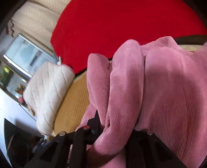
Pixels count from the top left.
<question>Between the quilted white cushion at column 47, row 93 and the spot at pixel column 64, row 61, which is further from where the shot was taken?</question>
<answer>the spot at pixel column 64, row 61</answer>
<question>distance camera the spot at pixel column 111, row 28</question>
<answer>10.5 inches</answer>
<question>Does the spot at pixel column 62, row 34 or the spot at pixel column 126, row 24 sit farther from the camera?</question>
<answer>the spot at pixel column 62, row 34</answer>
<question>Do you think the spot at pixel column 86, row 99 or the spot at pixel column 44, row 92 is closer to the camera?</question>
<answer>the spot at pixel column 86, row 99</answer>
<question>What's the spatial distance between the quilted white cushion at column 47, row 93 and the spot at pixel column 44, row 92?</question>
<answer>7.7 inches</answer>
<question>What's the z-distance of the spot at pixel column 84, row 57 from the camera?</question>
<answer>17.8 inches</answer>
